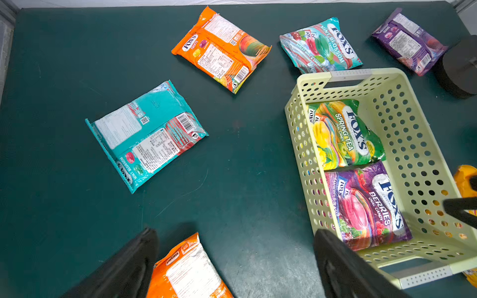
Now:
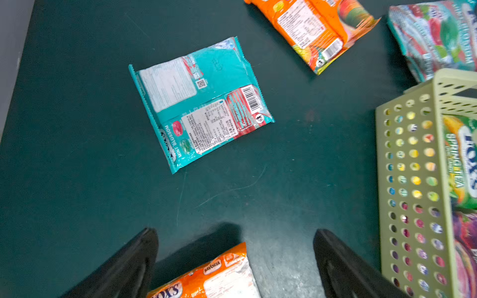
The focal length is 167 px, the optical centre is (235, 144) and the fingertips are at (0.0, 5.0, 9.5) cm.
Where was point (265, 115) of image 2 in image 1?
[199, 132]
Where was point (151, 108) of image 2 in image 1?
[107, 147]
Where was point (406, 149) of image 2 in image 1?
[300, 132]
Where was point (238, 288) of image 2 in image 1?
[195, 269]
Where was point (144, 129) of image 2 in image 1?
[103, 164]
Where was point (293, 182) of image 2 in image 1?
[231, 177]
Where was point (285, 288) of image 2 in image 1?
[239, 262]
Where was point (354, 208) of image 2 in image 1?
[282, 185]
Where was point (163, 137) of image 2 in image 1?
[120, 167]
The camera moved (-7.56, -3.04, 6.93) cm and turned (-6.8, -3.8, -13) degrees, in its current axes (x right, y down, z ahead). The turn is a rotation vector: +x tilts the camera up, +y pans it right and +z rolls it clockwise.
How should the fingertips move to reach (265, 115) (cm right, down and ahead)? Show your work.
Match in image 1: (199, 132)
Lens distortion: small
Without the rotation = (199, 132) rotated by (6.8, 3.8, 13) degrees = (216, 106)
Shift in x = 216 - 265 = -49 px
Pixels from centre = 216 - 235 = -19 px
Depth = (focal length * move right - pixels from centre * move ahead) / shift = (167 * (-7.56) - (-19) * 6.93) / (-49) = (-1262.52 - (-131.67)) / (-49) = -1130.85 / (-49) = 23.1 cm
Right of the camera ~ 4.1 cm
Down from the camera ~ -3.7 cm
From the fingertips = (right, down, depth) - fingertips = (4.1, -3.7, 23.1) - (0.0, 5.0, 9.5) = (4.1, -8.7, 13.6) cm
Between the fingers? no
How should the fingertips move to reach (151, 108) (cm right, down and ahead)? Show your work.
Match in image 1: (107, 147)
Lens distortion: small
Without the rotation = (107, 147) rotated by (6.8, 3.8, 13) degrees = (127, 101)
Shift in x = 127 - 151 = -24 px
Pixels from centre = 127 - 235 = -108 px
Depth = (focal length * move right - pixels from centre * move ahead) / shift = (167 * (-7.56) - (-108) * 6.93) / (-24) = (-1262.52 - (-748.44)) / (-24) = -514.08 / (-24) = 21.4 cm
Right of the camera ~ -10.8 cm
Down from the camera ~ -4.3 cm
From the fingertips = (right, down, depth) - fingertips = (-10.8, -4.3, 21.4) - (0.0, 5.0, 9.5) = (-10.8, -9.3, 11.9) cm
Between the fingers? no
